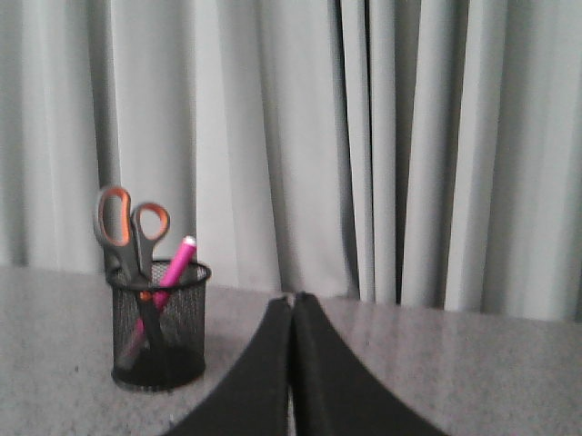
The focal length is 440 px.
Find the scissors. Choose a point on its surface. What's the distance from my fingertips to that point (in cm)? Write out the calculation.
Where the fingertips would meet: at (297, 329), depth ≈ 11.7 cm
Scissors: at (132, 249), depth ≈ 42.1 cm
Forward = object depth - fingertip depth = 42.1 - 11.7 = 30.4 cm
Right of the fingertips ≈ -15.3 cm
Down from the fingertips ≈ 0.6 cm
Distance = √(forward² + right² + down²) = √(30.4² + (-15.3)² + 0.6²) = 34.0 cm
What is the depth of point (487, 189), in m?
0.59
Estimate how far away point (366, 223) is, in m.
0.62
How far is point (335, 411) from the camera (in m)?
0.07
